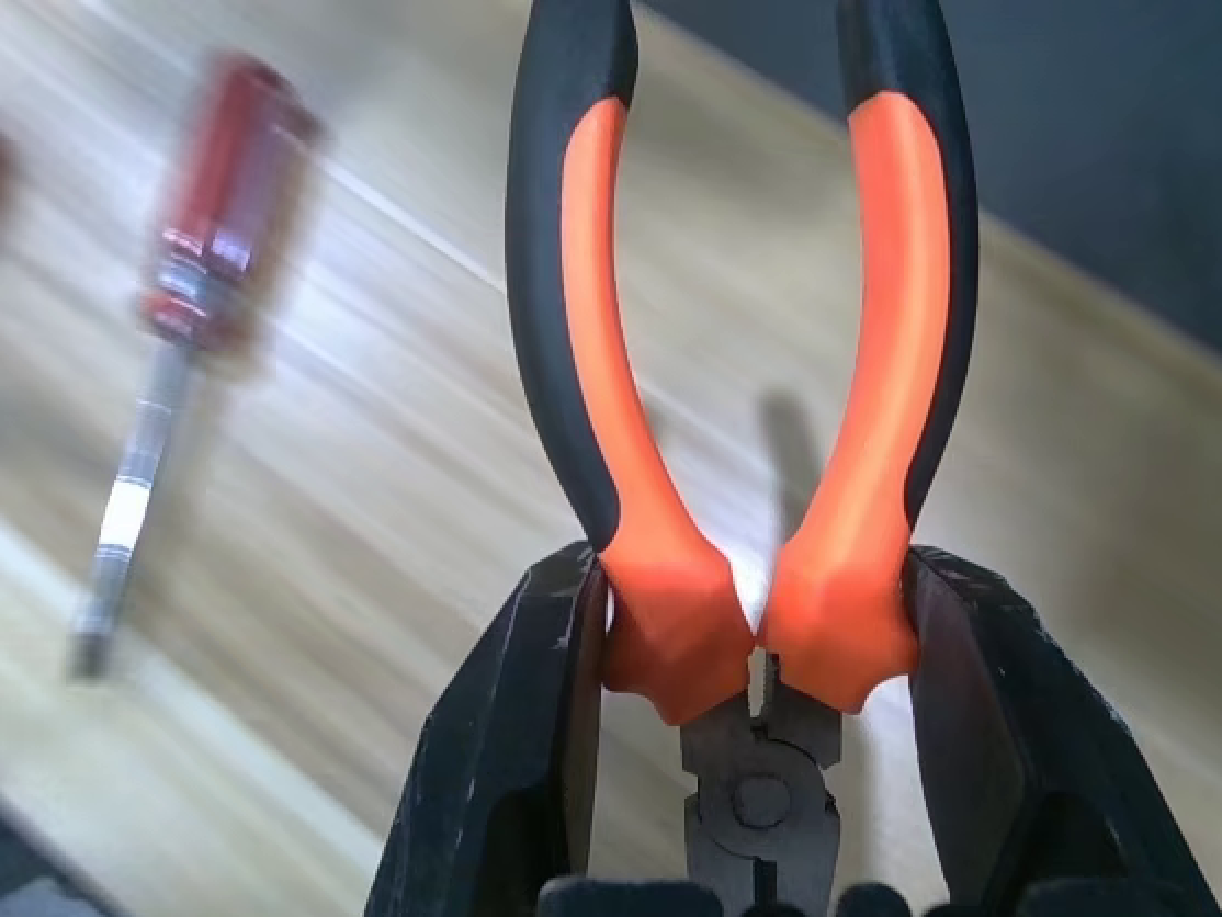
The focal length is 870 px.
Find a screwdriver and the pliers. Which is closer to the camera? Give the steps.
Screwdriver: pixel (251, 132), depth ~ 25.0 cm
Pliers: pixel (836, 635), depth ~ 10.9 cm
Depths: 10.9 < 25.0
Answer: pliers
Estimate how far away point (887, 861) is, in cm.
20.9
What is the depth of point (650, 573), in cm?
10.5
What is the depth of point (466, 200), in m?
0.260
